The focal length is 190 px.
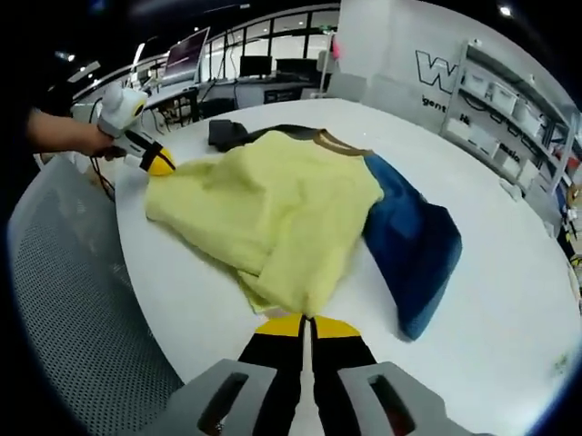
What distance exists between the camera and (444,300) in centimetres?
15.5

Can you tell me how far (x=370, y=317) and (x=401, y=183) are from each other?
0.751 feet

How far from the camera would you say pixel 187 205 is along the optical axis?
0.209m

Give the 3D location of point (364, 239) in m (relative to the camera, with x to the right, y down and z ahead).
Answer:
(0.069, 0.013, 0.208)

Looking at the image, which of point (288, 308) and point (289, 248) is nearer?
point (288, 308)

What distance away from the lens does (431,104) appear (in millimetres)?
1658

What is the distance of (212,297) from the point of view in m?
0.146

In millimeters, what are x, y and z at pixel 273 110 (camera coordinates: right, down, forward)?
(-104, -424, 598)

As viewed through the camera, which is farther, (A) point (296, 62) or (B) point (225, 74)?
(B) point (225, 74)

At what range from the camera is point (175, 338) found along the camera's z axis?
0.114 metres

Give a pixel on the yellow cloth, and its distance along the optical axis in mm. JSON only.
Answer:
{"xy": [273, 209], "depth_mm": 194}

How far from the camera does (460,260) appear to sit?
0.194 m

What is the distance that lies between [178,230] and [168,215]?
0.030 metres

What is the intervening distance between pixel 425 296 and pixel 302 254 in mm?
109

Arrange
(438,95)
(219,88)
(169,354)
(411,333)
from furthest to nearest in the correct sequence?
(219,88), (438,95), (411,333), (169,354)

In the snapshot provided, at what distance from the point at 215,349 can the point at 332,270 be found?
11.5cm

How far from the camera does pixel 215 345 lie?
0.118 meters

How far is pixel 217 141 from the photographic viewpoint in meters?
0.324
